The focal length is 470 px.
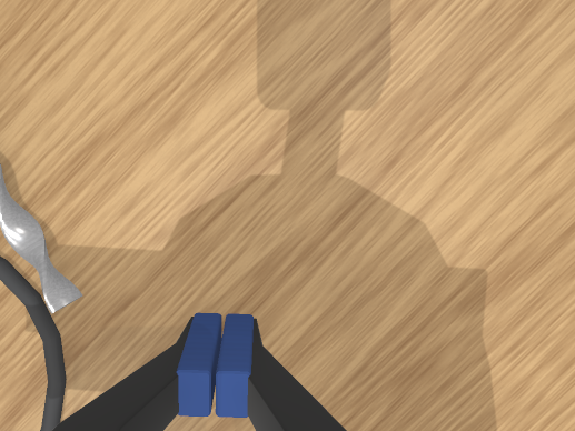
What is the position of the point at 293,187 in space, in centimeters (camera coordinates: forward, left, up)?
(15.0, -0.2, 0.9)

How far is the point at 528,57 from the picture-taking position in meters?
0.148

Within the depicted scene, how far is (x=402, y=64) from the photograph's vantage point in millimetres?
148

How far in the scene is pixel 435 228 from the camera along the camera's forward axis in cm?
15.0

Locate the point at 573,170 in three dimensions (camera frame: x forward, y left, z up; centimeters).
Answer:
(14.9, -8.8, 1.4)

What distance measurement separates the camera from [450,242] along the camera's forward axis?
0.150 m

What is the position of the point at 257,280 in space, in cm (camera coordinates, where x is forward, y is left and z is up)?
(15.1, 1.0, -2.1)

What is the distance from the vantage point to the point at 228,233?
15.1 cm

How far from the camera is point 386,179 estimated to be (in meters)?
0.150

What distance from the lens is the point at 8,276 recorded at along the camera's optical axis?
0.482ft

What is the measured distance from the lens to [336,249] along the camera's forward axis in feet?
0.494

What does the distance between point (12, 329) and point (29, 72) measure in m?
0.085

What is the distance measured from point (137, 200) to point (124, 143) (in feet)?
0.062

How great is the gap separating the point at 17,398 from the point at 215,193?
0.314ft

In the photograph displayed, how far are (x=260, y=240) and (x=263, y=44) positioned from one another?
6.2 cm

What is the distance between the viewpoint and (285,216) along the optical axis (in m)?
0.150
